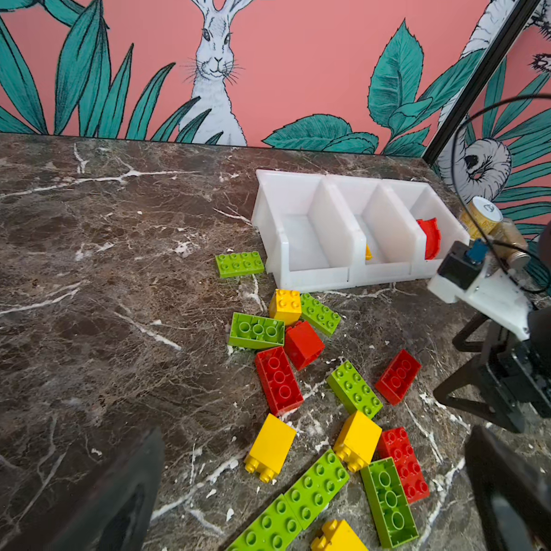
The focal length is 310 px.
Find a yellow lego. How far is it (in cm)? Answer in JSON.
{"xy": [269, 452], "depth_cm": 28.5}
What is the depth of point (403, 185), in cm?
59.6
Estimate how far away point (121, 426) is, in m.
0.286
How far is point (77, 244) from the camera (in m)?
0.382
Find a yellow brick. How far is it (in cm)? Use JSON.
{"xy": [284, 308], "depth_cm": 38.1}
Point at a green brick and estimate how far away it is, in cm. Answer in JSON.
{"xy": [391, 511], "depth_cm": 30.0}
